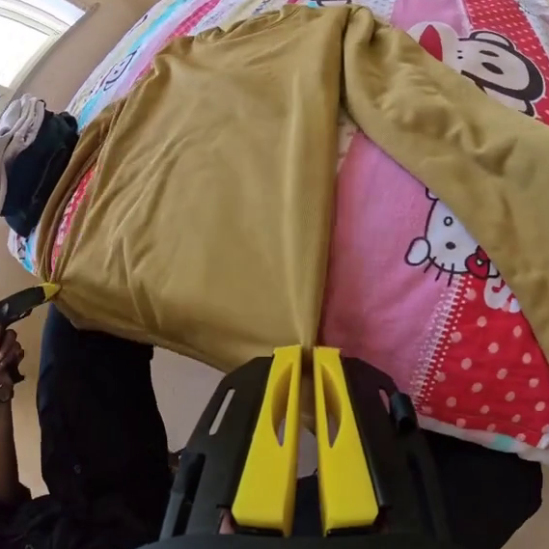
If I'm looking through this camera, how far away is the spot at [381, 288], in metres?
Maybe 0.165 m.
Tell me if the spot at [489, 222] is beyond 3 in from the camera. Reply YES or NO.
YES
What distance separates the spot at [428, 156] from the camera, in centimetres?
16.7 cm or so.
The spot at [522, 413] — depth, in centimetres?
11.1 cm or so.
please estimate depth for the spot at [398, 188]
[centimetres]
Approximately 17.8 cm.
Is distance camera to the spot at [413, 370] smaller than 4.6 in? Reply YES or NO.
NO
